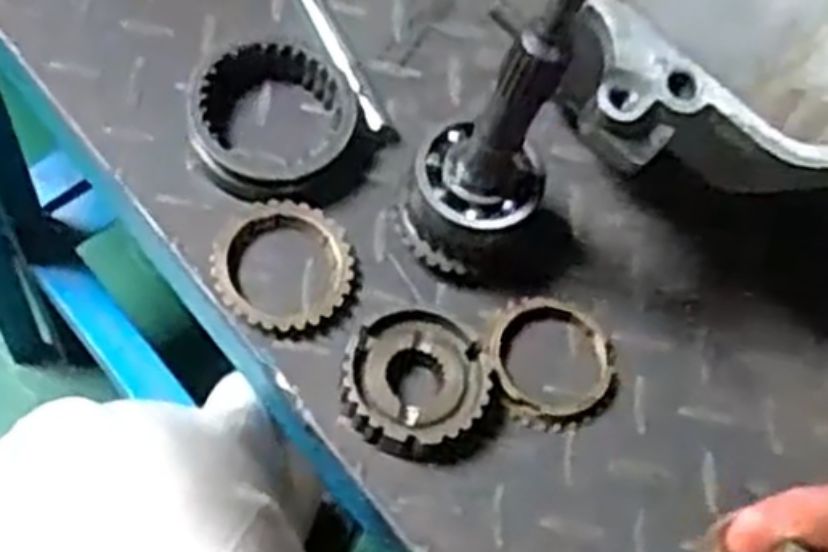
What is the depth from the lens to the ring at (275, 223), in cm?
46.1
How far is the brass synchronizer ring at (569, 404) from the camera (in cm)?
45.7
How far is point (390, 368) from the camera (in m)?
0.434
